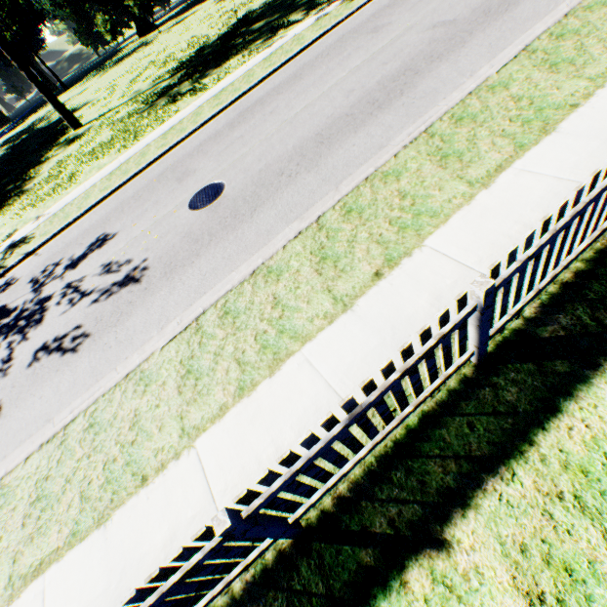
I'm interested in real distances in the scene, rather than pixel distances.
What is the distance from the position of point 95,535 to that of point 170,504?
1.08 meters

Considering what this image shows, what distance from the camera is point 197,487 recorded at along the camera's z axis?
3560 mm

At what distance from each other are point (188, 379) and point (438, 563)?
3592mm

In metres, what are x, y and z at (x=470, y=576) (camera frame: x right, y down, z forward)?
(1.29, 2.11, 2.40)

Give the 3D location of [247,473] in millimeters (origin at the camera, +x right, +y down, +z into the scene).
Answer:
(-618, 1883, 3429)

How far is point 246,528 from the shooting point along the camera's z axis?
222cm

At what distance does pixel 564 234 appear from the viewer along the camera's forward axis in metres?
2.85

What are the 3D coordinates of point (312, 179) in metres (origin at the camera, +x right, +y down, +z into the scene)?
(0.20, -2.63, 6.63)

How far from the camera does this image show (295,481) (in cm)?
248

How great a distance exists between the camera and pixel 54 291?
27.6 ft

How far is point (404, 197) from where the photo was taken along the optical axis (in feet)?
16.5

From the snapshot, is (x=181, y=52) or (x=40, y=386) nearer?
(x=40, y=386)

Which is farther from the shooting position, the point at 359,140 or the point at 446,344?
the point at 359,140

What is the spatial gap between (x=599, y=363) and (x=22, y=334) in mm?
10785

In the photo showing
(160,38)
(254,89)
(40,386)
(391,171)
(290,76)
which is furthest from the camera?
(160,38)

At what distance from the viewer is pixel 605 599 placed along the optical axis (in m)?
2.09

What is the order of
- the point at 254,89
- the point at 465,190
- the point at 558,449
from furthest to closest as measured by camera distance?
the point at 254,89 → the point at 465,190 → the point at 558,449

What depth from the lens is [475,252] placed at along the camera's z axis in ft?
12.9

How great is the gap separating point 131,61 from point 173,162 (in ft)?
132

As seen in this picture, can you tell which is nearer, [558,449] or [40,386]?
[558,449]

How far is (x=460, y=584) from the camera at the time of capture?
2394 mm

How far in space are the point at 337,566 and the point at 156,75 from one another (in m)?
30.8

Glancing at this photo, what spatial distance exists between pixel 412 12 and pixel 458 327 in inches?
484
